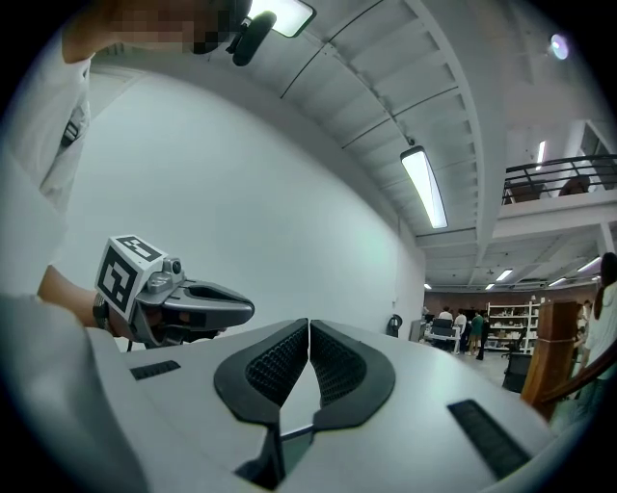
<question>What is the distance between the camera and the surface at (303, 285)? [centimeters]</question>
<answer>The surface at (303, 285) sits about 85 cm away.</answer>
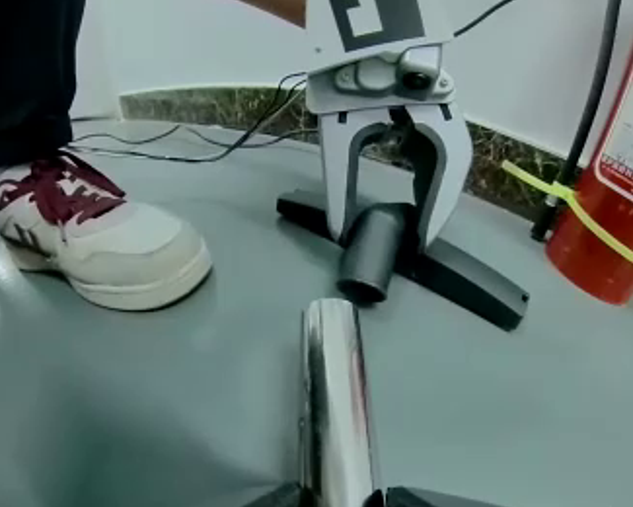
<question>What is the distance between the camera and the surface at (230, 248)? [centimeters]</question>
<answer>The surface at (230, 248) sits about 30 cm away.</answer>
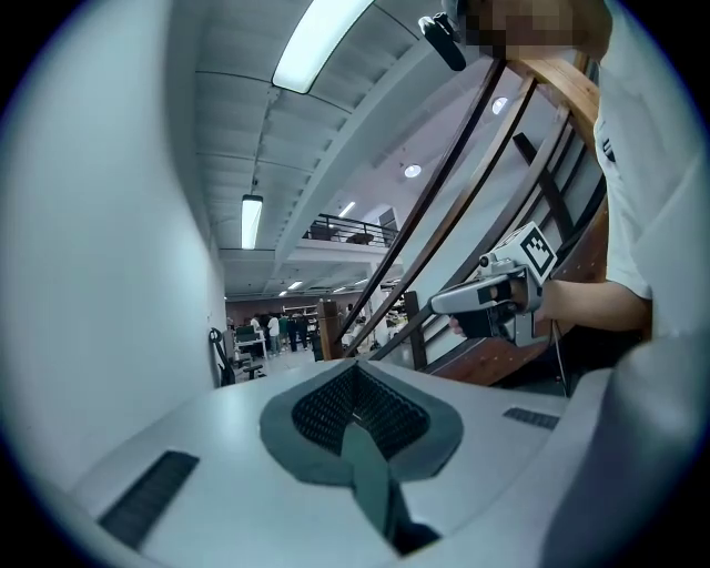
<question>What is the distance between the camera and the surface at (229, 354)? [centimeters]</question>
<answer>The surface at (229, 354) sits about 250 cm away.</answer>
